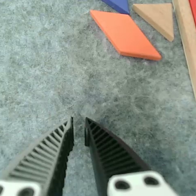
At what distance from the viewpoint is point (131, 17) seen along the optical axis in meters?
0.167

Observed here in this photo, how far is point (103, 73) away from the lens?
0.154 meters

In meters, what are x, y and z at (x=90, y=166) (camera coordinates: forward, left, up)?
(0.137, 0.005, -0.051)

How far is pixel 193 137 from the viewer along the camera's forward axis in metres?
0.140

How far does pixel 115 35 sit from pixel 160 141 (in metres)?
0.092

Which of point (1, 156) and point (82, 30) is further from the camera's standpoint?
point (82, 30)

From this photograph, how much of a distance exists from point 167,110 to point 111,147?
0.069 metres

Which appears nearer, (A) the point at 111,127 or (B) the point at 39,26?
(A) the point at 111,127

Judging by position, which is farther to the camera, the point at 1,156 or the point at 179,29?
the point at 179,29

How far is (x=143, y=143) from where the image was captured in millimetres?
140

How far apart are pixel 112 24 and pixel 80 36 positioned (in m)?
0.029

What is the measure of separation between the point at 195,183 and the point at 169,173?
1.9 cm

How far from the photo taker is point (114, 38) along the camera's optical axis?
0.509ft

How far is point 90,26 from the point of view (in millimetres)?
165

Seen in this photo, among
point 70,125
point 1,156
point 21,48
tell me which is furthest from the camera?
point 21,48

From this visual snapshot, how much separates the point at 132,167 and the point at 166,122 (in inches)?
2.80

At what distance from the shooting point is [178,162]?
0.136 metres

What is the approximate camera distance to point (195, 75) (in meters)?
0.148

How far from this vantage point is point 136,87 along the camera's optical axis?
0.494 ft

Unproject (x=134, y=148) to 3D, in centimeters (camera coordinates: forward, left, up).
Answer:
(14.0, -2.7, -3.8)

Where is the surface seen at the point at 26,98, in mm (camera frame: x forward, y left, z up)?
(152, 60, 0)

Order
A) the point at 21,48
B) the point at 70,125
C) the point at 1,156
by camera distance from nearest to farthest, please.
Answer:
the point at 70,125
the point at 1,156
the point at 21,48

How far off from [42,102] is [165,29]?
0.120 meters
